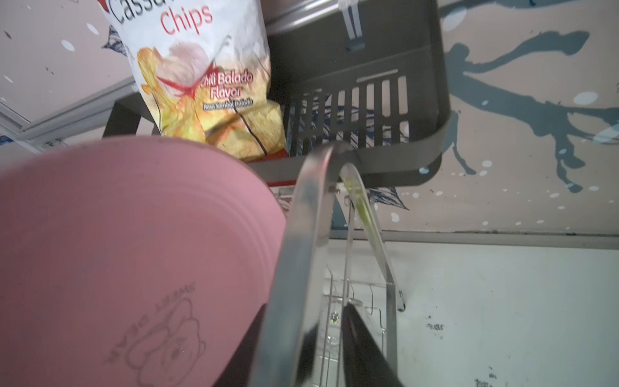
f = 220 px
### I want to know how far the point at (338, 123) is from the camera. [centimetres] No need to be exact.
around 21 centimetres

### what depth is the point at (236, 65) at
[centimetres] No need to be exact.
around 17 centimetres

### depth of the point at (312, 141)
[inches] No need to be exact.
around 9 inches

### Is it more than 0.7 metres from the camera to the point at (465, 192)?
no

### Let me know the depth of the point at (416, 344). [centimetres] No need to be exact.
around 36 centimetres

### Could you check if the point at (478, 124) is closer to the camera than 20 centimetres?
no

